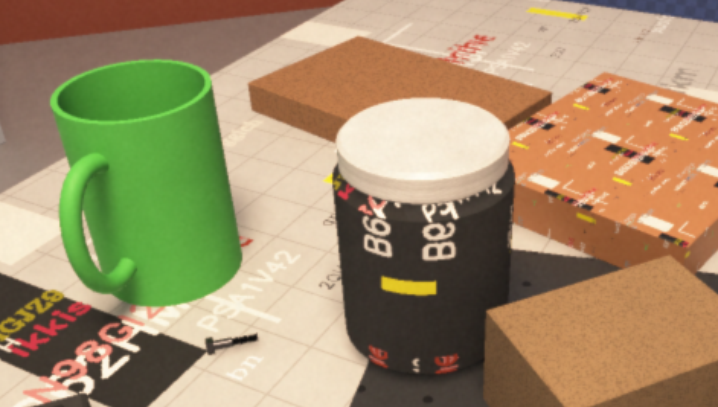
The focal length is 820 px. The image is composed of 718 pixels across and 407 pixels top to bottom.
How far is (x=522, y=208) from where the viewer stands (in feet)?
1.609

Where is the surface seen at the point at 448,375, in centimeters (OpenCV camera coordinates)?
(4.4, 8.3, 39.2)

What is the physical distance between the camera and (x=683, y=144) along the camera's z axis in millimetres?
513

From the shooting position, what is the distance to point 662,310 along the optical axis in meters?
0.340

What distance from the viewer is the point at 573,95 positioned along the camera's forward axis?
583mm

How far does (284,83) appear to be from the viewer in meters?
0.644

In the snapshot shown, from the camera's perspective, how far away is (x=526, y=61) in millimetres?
719

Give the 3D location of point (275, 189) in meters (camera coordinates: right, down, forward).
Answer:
(-0.055, -0.009, 0.555)

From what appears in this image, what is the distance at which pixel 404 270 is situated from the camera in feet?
1.165

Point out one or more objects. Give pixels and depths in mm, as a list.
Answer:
- box (619,374): 309 mm
- mug (147,183): 415 mm

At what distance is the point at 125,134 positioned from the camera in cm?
40.1
